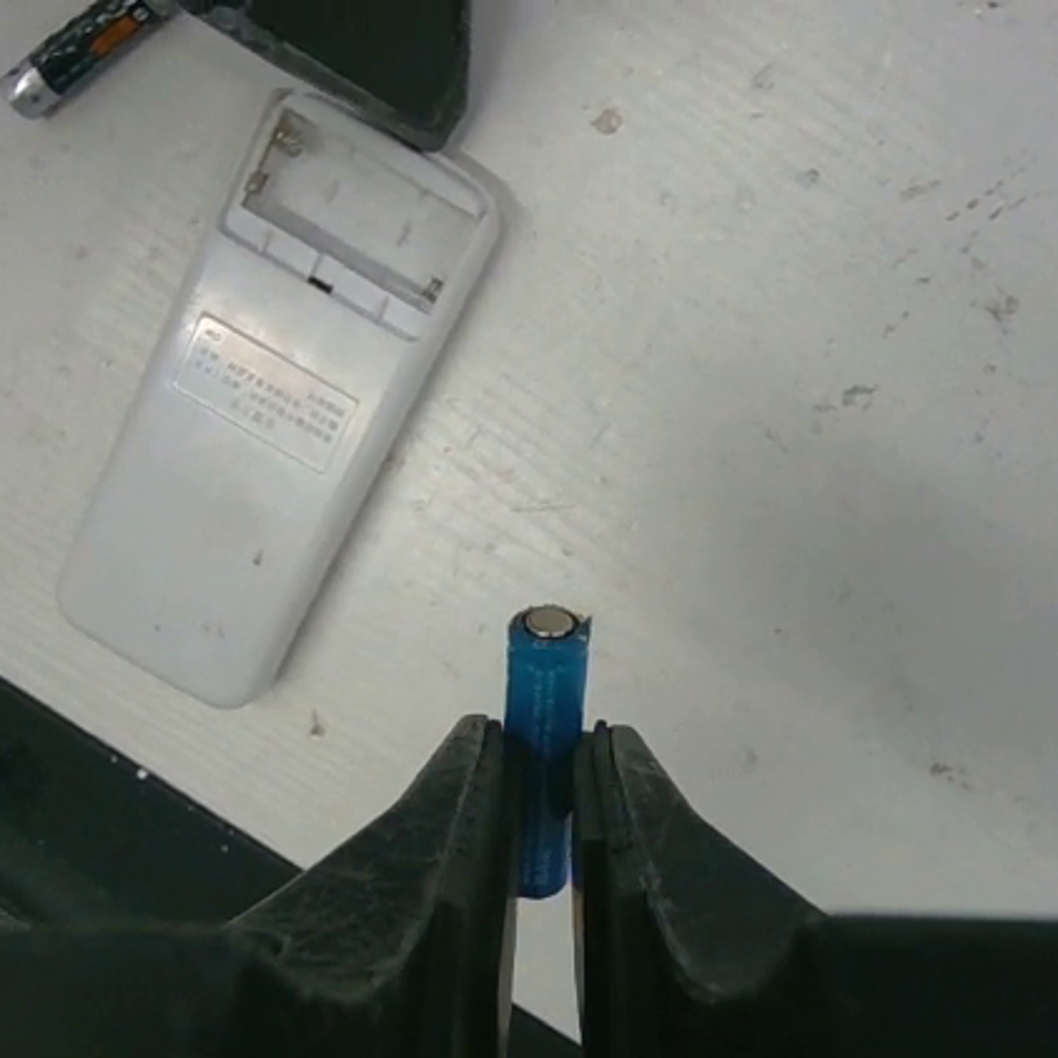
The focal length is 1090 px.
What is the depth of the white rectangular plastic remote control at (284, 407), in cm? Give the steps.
Actual size ≈ 5.4 cm
Edge pixels: (160, 344), (383, 458)
Size in pixels = sqrt((383 - 160)^2 + (458 - 344)^2) = 250 px
Distance from the camera = focal length * actual size / size in pixels = 1090 * 5.4 / 250 = 23.5 cm
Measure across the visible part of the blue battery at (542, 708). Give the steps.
Actual size ≈ 4.0 cm
Edge pixels: (528, 895), (551, 605)
Size in pixels = sqrt((551 - 528)^2 + (895 - 605)^2) = 291 px
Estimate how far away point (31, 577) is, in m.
0.271
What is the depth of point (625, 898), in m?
0.084
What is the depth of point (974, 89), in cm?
21.5
